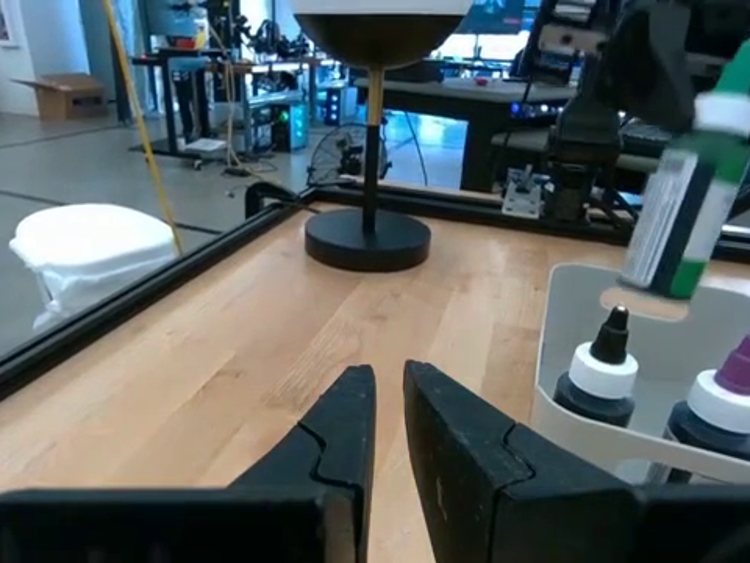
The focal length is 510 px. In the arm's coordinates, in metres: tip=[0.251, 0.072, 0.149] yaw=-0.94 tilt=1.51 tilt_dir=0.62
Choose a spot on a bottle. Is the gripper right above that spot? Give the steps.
Bottle: at (686, 179)
Spot straight below the gripper: below the picture
Gap right in the picture ≈ 0.153 m
Gap up in the picture ≈ 0.145 m
Picture right, in the arm's axes = (cos(yaw), sin(yaw)) = (cos(-0.94), sin(-0.94)) = (0.590, -0.808)
Picture up, in the arm's axes = (-sin(yaw), cos(yaw)) = (0.808, 0.590)
Move = gap right × picture right + gap up × picture up = 0.153 × (0.590, -0.808) + 0.145 × (0.808, 0.590) = (0.207, -0.038) m
Target = tip + move = (0.251, 0.072) + (0.207, -0.038) = (0.458, 0.034) m
Length of the move = √(0.207² + (-0.038)²) = 0.210 m
Lined up (within 0.02 m)? 0.210 ≥ 0.02, so no
